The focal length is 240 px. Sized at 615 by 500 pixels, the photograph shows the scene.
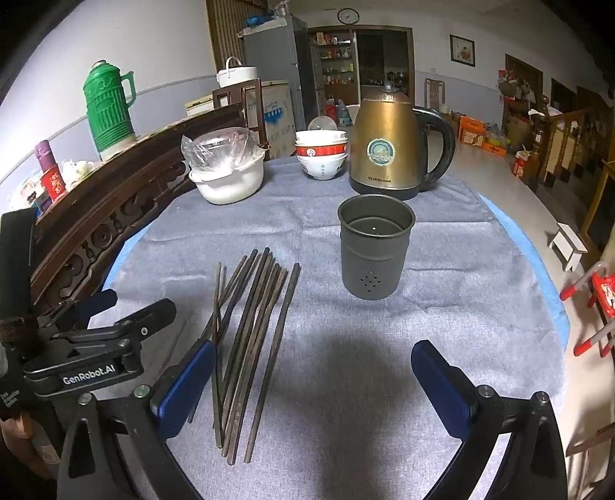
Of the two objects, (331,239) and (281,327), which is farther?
(331,239)

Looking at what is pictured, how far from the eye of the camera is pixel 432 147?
2.486 meters

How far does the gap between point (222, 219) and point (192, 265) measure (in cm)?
13.2

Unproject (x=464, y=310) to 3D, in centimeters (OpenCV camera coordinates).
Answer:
(18.9, 4.8, 24.5)

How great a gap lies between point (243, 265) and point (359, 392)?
237mm

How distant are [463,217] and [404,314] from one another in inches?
10.66

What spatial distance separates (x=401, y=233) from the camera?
20.8 centimetres

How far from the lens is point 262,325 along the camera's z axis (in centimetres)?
26.2

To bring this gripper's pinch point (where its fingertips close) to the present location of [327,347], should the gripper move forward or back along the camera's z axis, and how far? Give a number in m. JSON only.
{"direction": "forward", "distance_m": 0.111}

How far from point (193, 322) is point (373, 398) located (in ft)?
0.767

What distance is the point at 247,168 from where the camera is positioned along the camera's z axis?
1.445 ft

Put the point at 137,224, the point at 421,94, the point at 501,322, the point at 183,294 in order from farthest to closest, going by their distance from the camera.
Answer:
1. the point at 421,94
2. the point at 137,224
3. the point at 183,294
4. the point at 501,322

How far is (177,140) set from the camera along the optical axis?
0.526m

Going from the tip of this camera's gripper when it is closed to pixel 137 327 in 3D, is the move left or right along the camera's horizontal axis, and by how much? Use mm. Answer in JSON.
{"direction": "left", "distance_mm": 109}

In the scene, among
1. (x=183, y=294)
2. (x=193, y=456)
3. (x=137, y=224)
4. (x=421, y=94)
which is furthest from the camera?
(x=421, y=94)

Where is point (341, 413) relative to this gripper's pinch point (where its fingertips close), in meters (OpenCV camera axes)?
(0.028, 0.095, 0.061)

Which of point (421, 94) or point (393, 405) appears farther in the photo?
point (421, 94)

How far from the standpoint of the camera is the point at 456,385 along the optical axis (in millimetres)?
64

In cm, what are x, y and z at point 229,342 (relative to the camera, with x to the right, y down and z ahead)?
(-9.4, 8.2, 25.4)

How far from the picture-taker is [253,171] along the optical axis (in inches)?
18.21

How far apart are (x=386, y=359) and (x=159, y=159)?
67.7 cm

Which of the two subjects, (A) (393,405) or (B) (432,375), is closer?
(B) (432,375)

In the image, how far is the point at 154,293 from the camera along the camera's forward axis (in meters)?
0.317

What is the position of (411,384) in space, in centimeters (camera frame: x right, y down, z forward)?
(10.0, 11.1, 19.9)

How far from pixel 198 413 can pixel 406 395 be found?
21.2 centimetres

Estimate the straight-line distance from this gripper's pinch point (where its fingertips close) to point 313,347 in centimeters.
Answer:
12.1

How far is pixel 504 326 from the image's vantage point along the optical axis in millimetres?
218
